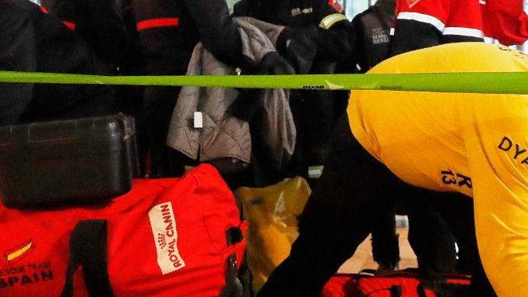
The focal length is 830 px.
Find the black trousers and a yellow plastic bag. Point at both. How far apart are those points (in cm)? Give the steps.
Black trousers: at (348, 228), depth ≈ 218.4 cm
Yellow plastic bag: at (271, 224), depth ≈ 292.5 cm
Offset across the image ≈ 15.1 cm
Depth offset = 292.5 - 218.4 = 74.1 cm
Total distance = √(offset across the image² + depth offset²) = √(15.1² + 74.1²) = 75.6 cm
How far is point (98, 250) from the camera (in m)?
1.72
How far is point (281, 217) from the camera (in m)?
2.94
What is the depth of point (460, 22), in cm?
285.6
